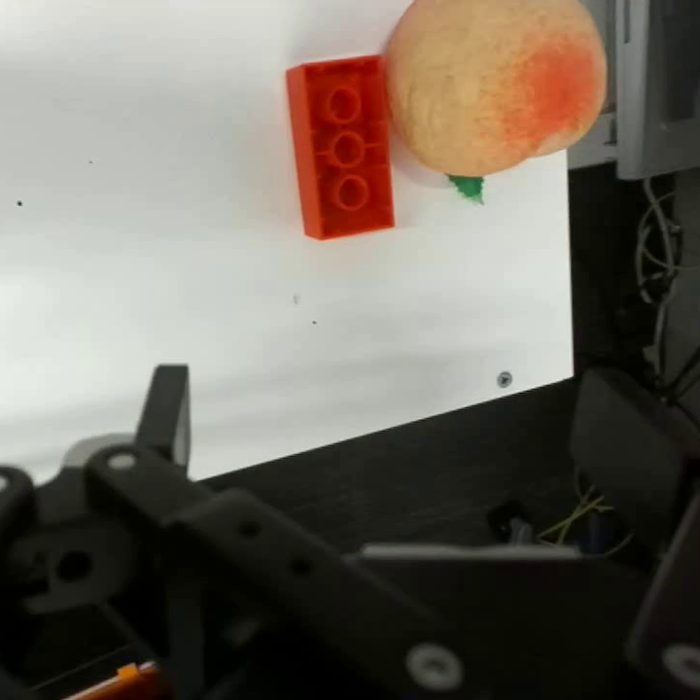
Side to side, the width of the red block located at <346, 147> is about 3.6 cm.
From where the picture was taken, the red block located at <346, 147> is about 27.7 cm away.
